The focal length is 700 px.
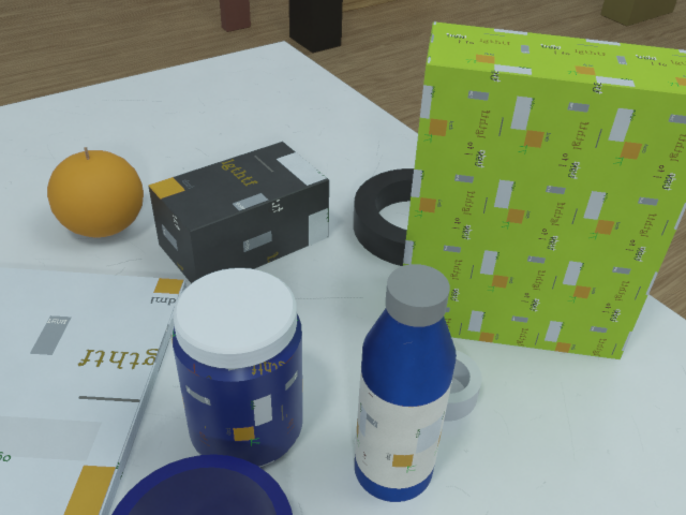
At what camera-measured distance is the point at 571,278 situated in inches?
18.00

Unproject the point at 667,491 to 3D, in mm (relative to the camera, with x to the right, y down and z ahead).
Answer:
(200, 144, 418)

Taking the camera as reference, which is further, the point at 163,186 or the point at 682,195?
the point at 163,186

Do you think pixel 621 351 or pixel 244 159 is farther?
pixel 244 159

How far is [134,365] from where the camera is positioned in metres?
0.469

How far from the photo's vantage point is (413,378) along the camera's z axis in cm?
33.9

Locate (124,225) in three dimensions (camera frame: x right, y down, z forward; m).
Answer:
(-0.175, -0.025, 0.572)

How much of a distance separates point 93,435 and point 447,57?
0.304m

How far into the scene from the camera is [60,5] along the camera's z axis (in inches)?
99.63

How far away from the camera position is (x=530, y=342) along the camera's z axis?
501 mm

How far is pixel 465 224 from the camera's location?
443 millimetres

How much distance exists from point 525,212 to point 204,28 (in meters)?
2.228

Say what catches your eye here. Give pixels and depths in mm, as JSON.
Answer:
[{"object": "box", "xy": [554, 180], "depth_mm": 412}, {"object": "bottle", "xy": [404, 386], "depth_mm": 341}, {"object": "jar", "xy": [240, 365], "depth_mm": 362}]

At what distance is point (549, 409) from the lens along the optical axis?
464mm

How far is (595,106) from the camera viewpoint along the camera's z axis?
378 mm

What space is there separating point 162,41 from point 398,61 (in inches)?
30.84

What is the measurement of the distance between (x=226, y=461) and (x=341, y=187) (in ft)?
1.103

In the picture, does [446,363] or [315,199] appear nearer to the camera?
[446,363]
